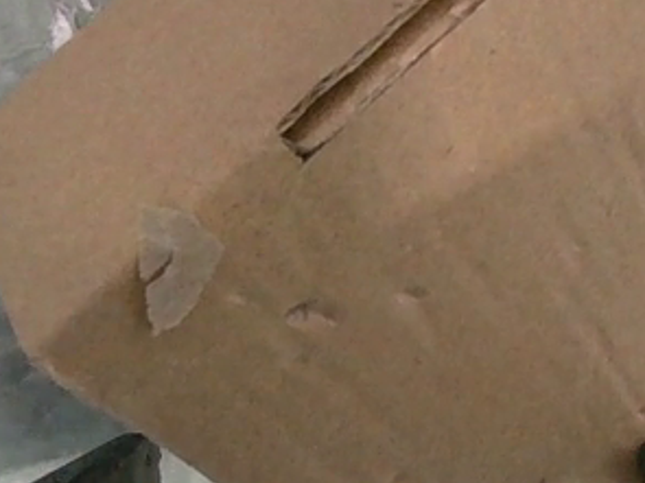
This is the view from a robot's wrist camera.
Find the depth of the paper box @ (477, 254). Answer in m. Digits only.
0.108
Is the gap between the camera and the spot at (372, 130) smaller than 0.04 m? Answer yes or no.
no
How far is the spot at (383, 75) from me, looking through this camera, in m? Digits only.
0.095
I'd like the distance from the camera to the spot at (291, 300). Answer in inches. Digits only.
4.0
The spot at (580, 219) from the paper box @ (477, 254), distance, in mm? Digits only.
14
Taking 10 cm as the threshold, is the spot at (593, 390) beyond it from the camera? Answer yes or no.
yes
